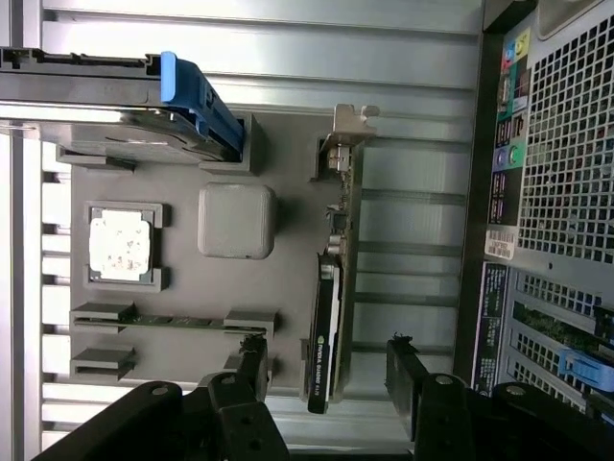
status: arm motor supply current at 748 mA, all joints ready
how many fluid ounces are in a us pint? there are 16 fluid ounces in a us pint.
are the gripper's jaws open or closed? open
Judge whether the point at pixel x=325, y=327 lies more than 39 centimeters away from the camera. no
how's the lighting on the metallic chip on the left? very bright, with strong glare
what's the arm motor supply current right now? 748 mA
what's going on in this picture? a black gripper is held over a grey board holding computer parts, including a graphics card and a processor, with a computer case off to the right.
